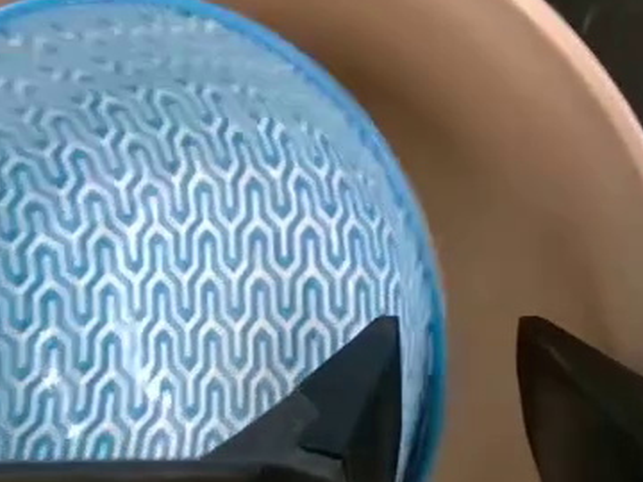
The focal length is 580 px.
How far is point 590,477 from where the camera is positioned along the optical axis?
6.9 centimetres

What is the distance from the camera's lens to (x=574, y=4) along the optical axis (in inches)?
7.40

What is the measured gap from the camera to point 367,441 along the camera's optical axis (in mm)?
69

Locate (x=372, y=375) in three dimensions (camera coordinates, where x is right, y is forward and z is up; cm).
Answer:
(0.7, 7.9, -1.8)

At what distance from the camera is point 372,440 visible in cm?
7.1

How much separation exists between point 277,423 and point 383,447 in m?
0.019

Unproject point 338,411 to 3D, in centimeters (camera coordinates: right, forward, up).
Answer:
(0.2, 6.9, -2.0)

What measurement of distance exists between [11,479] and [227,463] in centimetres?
1.3

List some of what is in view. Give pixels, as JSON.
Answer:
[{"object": "cream bowl", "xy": [579, 186]}, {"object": "blue patterned bowl", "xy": [97, 224]}]

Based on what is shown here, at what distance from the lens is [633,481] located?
58mm

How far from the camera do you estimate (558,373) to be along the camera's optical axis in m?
0.079

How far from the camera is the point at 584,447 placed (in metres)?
0.071

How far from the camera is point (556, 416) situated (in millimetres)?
80
